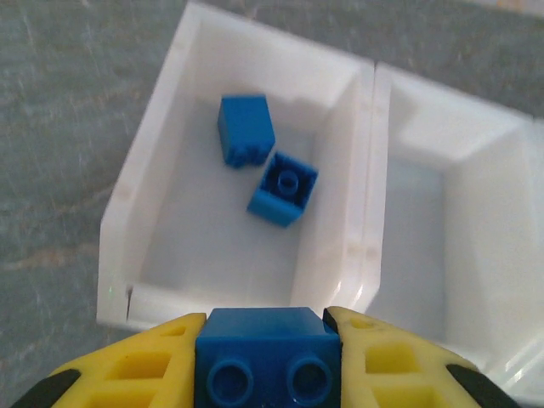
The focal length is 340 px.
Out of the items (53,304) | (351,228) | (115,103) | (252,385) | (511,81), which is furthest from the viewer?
(511,81)

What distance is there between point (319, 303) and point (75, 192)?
0.561 feet

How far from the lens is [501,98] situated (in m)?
0.352

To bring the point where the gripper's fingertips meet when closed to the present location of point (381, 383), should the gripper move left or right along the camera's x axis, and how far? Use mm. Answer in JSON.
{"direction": "right", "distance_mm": 18}

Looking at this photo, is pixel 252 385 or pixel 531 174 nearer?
pixel 252 385

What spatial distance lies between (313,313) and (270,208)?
0.141 metres

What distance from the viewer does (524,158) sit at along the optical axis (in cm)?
21.9

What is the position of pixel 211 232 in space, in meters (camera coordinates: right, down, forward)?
(-0.039, 0.019, 0.229)

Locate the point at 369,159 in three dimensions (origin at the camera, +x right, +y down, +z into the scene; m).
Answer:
(0.057, -0.025, 0.186)

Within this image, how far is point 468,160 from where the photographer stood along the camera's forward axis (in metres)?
0.264

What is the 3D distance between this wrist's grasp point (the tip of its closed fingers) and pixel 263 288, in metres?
0.133

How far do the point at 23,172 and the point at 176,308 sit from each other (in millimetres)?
141

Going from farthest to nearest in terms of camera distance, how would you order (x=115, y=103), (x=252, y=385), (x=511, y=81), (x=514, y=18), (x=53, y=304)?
(x=514, y=18) → (x=511, y=81) → (x=115, y=103) → (x=53, y=304) → (x=252, y=385)

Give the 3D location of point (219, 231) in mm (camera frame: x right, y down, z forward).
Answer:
(-33, 18, 231)

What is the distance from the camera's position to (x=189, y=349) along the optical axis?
0.070 meters

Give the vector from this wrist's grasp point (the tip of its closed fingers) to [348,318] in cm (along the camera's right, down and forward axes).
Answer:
(1.9, -0.6, -1.0)

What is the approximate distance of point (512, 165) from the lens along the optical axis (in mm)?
226

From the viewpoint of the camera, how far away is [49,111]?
23.2 cm

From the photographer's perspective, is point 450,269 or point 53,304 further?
point 450,269

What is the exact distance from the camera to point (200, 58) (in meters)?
0.208

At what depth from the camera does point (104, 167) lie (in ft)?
0.752

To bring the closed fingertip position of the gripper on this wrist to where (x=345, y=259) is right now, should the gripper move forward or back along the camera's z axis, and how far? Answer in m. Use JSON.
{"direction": "forward", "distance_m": 0.070}

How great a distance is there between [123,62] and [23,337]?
201 millimetres

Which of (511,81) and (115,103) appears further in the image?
(511,81)

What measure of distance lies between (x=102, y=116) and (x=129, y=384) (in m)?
0.228

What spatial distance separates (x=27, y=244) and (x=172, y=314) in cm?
10.6

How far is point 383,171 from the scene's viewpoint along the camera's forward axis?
0.606 ft
